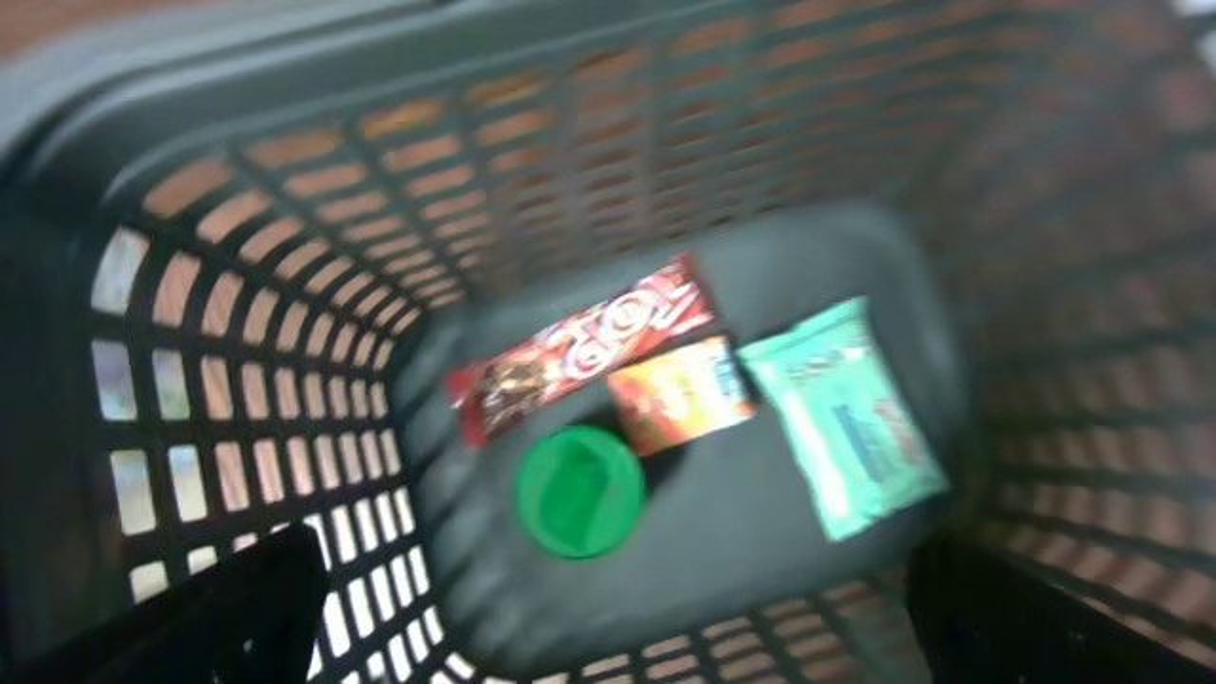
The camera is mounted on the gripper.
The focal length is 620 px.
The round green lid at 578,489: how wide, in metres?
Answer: 0.065m wide.
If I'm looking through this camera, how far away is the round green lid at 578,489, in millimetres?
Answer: The round green lid at 578,489 sits about 304mm away.
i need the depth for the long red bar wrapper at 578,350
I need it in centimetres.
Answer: Its depth is about 38.1cm.
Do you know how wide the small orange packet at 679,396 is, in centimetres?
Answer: 7.1cm or so.
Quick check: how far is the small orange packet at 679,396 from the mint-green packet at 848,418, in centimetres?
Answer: Around 10.3cm, point to point.
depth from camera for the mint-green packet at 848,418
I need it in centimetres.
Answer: Around 36.8cm.
